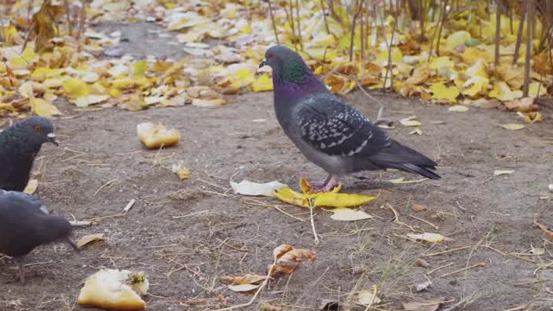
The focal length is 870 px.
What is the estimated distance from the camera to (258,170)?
3202 mm

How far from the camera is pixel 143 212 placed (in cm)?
283

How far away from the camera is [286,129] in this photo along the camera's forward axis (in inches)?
121

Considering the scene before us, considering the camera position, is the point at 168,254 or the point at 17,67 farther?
the point at 17,67

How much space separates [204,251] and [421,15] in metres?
2.55

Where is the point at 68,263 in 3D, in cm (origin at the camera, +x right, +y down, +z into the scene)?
(-60, 31, 252)

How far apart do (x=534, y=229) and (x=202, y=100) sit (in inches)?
74.5

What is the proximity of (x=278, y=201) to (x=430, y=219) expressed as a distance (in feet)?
1.62

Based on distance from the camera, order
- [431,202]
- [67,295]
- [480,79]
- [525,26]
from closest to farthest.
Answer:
1. [67,295]
2. [431,202]
3. [480,79]
4. [525,26]

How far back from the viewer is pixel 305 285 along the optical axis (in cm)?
235

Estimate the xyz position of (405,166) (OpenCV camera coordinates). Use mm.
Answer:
(422, 35, 2903)

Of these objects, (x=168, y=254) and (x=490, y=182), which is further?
(x=490, y=182)

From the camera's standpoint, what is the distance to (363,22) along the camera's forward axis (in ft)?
13.8

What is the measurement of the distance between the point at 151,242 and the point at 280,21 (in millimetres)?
3059

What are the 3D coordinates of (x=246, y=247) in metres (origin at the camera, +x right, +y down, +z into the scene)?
(-0.09, 0.27, 2.57)

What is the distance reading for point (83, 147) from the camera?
136 inches

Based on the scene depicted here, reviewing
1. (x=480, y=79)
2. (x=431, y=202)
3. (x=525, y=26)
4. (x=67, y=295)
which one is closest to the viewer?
(x=67, y=295)

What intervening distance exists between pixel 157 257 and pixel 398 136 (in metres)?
1.39

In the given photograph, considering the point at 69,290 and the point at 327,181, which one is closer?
the point at 69,290

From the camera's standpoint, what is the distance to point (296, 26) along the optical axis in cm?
532

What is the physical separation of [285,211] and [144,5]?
12.0ft

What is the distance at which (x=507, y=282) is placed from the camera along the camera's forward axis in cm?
236

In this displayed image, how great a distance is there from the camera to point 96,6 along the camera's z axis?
19.6 feet
